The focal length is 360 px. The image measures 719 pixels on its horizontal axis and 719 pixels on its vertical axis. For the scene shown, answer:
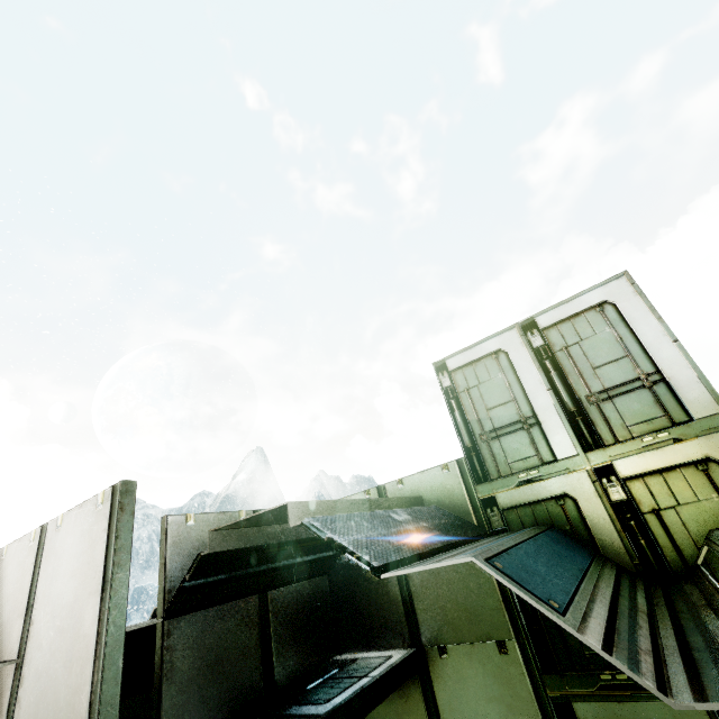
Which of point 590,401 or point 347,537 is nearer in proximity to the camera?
point 347,537

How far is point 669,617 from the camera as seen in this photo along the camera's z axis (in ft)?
10.9

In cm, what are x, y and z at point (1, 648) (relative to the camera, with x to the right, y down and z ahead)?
(-410, 331, 412)

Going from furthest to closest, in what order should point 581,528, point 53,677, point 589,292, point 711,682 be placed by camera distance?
point 589,292, point 581,528, point 53,677, point 711,682

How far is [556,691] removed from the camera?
194 inches

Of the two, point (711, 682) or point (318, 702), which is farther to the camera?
point (318, 702)

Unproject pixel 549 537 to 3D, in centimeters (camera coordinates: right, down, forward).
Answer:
(246, 230, 465)

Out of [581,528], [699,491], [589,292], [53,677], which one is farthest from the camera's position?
[589,292]

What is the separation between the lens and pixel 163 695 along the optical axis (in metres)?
4.52

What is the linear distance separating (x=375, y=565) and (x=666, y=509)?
4.23 meters

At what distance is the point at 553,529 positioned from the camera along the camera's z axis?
205 inches

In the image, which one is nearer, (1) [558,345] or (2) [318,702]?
(2) [318,702]

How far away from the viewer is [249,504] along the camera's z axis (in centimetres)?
7844

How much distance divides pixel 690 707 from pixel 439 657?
4.88m

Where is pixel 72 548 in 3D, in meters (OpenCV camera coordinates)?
(-3.01, 1.98, 3.77)

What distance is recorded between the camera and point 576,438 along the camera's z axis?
560 cm

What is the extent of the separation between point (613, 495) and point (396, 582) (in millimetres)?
3953

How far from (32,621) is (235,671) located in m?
2.84

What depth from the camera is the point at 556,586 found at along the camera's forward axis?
3.02 meters

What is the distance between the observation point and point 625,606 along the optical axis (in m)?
3.31

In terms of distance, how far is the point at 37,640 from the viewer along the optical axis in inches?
144

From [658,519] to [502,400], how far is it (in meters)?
2.59

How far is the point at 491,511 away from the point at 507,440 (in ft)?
3.98
